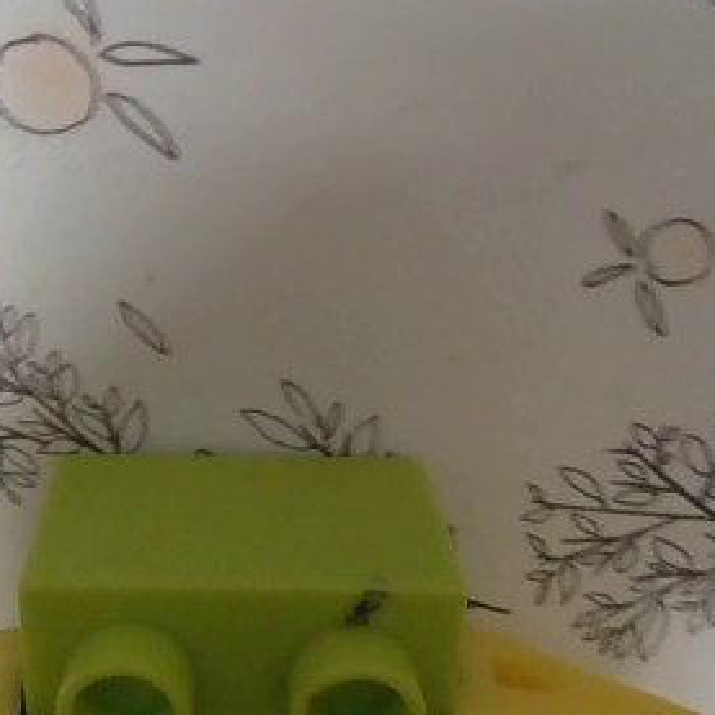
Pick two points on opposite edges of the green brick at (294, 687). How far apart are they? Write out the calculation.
Actual size ≈ 3.2 cm
Opposite edges: (24, 687), (455, 687)
Apparent size = 455 − 24 = 431 px
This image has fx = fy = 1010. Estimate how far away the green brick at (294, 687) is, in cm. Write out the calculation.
Distance = focal length × actual size / apparent size = 1010 × 3.2 / 431 = 7.5 cm
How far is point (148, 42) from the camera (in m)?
0.078
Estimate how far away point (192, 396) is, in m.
0.087
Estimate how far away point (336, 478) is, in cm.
8.5
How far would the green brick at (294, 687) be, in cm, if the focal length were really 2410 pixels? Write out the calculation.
Distance = focal length × actual size / apparent size = 2410 × 3.2 / 431 = 17.9 cm
